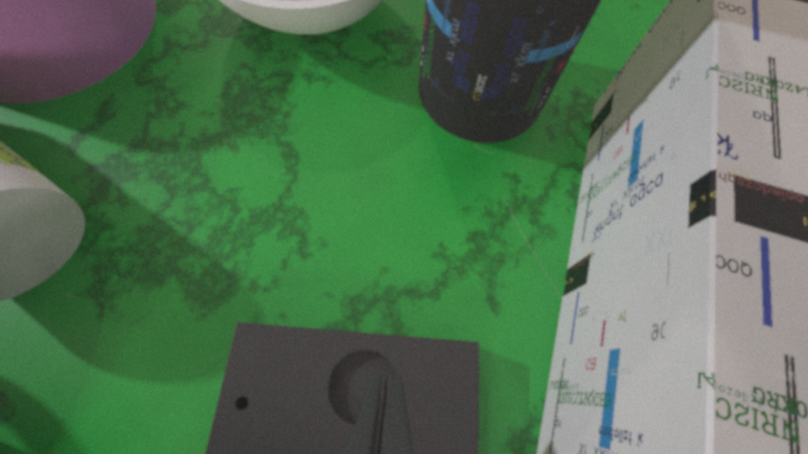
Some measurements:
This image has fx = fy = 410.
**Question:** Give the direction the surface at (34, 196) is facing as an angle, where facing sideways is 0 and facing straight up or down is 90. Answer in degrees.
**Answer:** 0 deg.

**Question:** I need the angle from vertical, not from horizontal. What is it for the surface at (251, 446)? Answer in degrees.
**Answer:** 90 deg.

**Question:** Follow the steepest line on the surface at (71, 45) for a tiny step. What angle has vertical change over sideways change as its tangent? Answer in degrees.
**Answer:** 90 deg.

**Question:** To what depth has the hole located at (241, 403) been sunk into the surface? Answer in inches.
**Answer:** 0.2 inches.

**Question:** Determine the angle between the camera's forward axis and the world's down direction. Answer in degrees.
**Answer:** 22 deg.

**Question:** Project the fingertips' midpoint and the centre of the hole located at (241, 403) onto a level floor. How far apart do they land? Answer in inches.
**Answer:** 1.9 inches.

